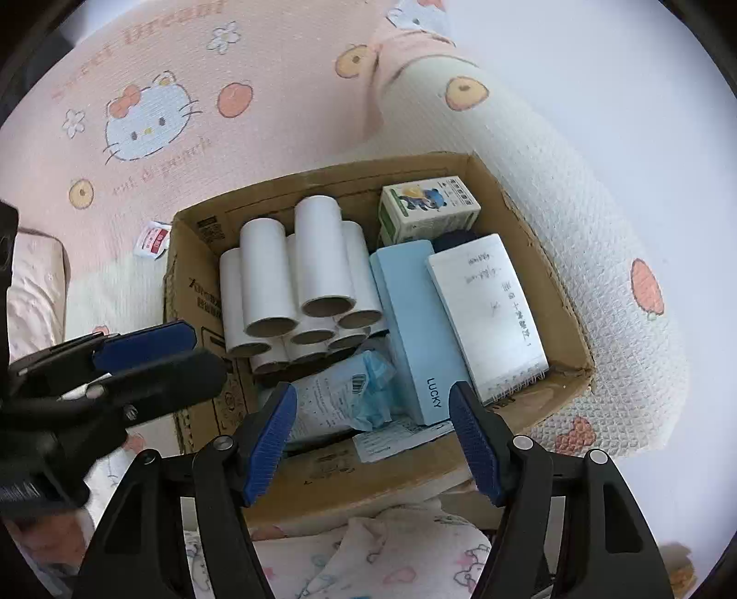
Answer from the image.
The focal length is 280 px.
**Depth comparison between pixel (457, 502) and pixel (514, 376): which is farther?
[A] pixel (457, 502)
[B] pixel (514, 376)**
[A]

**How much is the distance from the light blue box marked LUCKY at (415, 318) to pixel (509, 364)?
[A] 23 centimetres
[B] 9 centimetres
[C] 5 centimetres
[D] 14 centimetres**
[B]

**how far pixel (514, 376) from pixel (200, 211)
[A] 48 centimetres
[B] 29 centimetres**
[B]

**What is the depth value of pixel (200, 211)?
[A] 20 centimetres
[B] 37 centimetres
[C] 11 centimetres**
[A]

